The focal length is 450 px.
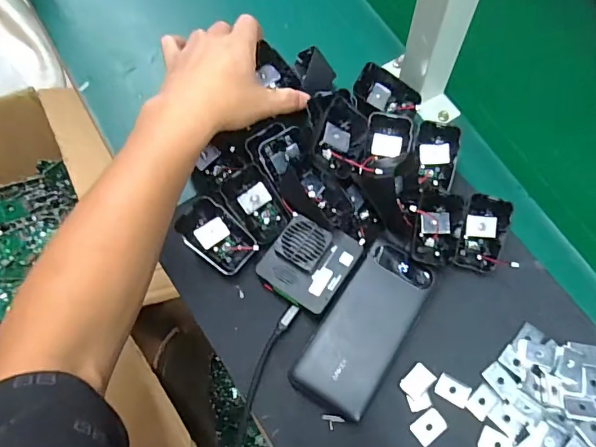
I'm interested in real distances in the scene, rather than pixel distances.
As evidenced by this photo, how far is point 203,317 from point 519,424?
297 mm

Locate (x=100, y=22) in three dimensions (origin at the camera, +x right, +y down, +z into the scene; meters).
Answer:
(-0.237, -0.241, 0.588)

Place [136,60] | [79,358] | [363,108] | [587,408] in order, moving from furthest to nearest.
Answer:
[136,60], [363,108], [587,408], [79,358]

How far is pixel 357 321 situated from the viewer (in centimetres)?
38.7

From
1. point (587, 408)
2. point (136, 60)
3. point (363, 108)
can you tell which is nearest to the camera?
point (587, 408)

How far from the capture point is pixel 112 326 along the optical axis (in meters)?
0.31

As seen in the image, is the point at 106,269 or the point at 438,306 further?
the point at 438,306

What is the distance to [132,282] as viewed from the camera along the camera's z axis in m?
0.32

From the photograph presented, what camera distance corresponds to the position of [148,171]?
1.082ft

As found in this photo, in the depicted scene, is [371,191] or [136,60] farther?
[136,60]

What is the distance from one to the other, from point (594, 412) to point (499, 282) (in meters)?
0.14

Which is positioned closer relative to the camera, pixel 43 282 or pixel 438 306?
pixel 43 282

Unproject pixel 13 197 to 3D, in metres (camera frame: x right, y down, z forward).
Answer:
(-0.453, -0.038, 0.764)

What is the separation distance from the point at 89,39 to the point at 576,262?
0.60 meters

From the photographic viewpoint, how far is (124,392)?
1.661 ft

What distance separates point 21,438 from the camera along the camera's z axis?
22.1cm

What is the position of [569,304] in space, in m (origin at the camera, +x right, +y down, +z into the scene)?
(0.259, 0.078, 0.406)

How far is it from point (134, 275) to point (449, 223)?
0.897ft

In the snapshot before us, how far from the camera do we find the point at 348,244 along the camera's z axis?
0.41 metres

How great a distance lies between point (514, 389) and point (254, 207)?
28.9 centimetres

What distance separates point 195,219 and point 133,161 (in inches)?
4.18

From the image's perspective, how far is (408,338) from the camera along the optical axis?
1.275ft

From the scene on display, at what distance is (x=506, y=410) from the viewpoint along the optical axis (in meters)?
0.37
